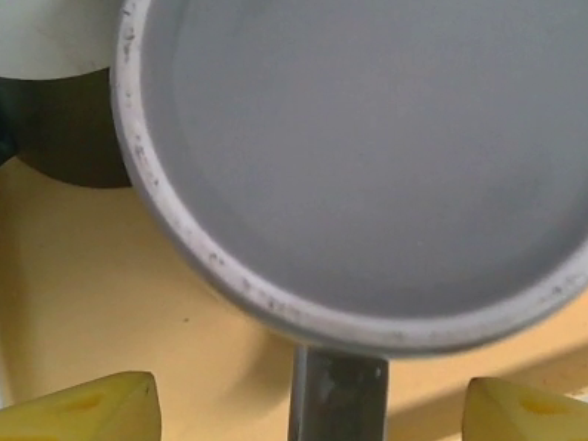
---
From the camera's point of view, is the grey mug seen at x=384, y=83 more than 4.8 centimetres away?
yes
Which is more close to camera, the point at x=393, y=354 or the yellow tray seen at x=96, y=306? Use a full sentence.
Weighing the point at x=393, y=354 against the yellow tray seen at x=96, y=306 for camera distance, the nearer is the point at x=393, y=354.
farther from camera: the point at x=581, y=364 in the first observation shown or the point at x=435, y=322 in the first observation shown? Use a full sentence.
Of the two, the point at x=581, y=364 in the first observation shown and the point at x=435, y=322 in the first observation shown, the farther is the point at x=581, y=364 in the first observation shown.
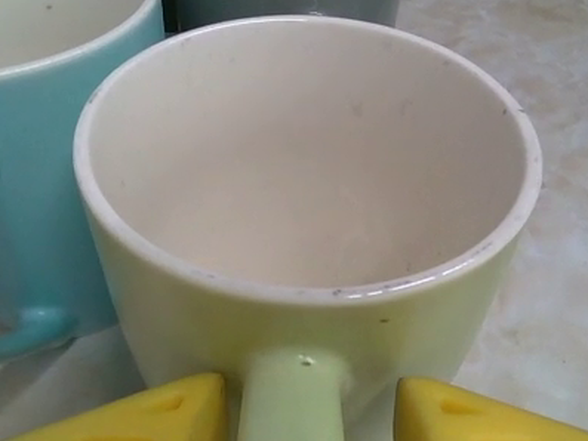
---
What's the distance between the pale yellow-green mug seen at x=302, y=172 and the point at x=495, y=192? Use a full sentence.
A straight line from the pale yellow-green mug seen at x=302, y=172 to the point at x=495, y=192 would be 5.7 centimetres long.
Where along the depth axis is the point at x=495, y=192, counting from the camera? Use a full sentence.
From the lens, the point at x=495, y=192 is about 10.9 centimetres away.
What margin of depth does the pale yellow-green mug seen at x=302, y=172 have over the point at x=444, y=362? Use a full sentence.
The difference in camera distance, the pale yellow-green mug seen at x=302, y=172 minus the point at x=444, y=362, is 5.4 centimetres.
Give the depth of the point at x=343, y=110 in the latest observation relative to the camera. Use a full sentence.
Judging by eye, the point at x=343, y=110 in the latest observation is 14.0 centimetres from the camera.
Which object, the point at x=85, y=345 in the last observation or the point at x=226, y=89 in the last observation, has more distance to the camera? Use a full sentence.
Comparing how far the point at x=85, y=345 in the last observation and the point at x=226, y=89 in the last observation are from the camera, the farther is the point at x=85, y=345 in the last observation.
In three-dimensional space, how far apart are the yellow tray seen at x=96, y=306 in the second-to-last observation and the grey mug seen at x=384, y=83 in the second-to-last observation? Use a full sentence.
A string stretched from the yellow tray seen at x=96, y=306 in the second-to-last observation to the grey mug seen at x=384, y=83 in the second-to-last observation would measure 13.2 centimetres.
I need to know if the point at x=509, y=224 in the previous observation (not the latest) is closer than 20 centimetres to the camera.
yes
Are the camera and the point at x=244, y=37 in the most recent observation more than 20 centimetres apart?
no
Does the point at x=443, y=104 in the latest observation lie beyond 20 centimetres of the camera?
no
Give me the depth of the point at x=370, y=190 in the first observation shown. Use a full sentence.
Measured from the camera, the point at x=370, y=190 in the first observation shown is 7.4 centimetres away.
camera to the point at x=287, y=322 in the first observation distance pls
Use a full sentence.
The distance between the lens and the point at x=287, y=322 in the first observation is 7.1 centimetres.
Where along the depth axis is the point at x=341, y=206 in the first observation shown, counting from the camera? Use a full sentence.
The point at x=341, y=206 in the first observation shown has a depth from the camera of 7.3 centimetres.
